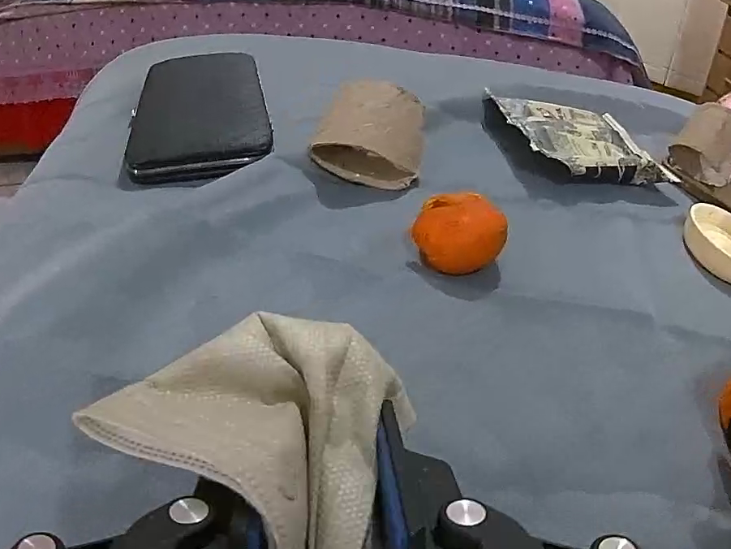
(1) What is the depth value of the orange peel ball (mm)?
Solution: 198
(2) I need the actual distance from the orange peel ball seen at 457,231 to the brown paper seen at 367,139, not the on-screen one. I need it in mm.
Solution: 70
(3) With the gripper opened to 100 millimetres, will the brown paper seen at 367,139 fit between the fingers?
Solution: yes
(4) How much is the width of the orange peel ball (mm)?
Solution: 38
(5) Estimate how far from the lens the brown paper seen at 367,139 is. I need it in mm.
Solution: 235
